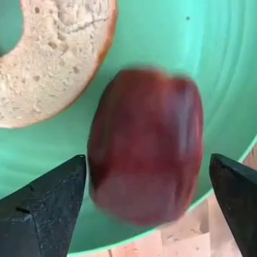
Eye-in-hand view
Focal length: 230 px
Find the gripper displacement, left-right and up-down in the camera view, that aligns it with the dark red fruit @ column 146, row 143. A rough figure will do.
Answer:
Left by 5 millimetres; up by 16 millimetres.
